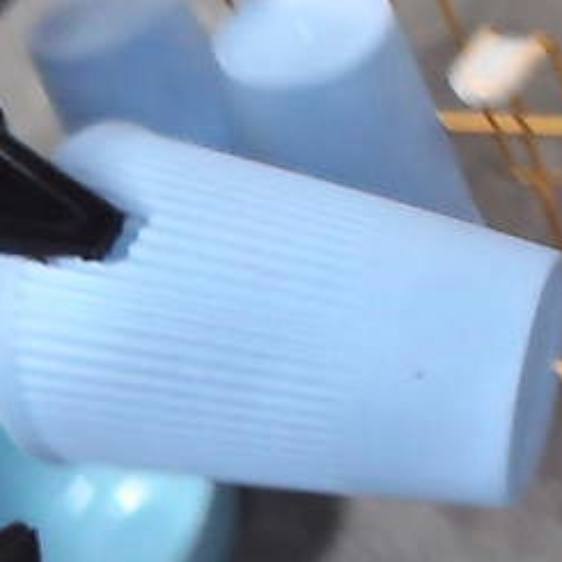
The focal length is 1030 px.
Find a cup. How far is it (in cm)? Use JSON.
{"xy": [290, 331], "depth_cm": 21.1}
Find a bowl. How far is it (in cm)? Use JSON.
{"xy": [136, 540], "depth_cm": 39.1}
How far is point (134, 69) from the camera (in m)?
0.352
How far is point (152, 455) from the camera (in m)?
0.221
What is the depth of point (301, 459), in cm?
22.2
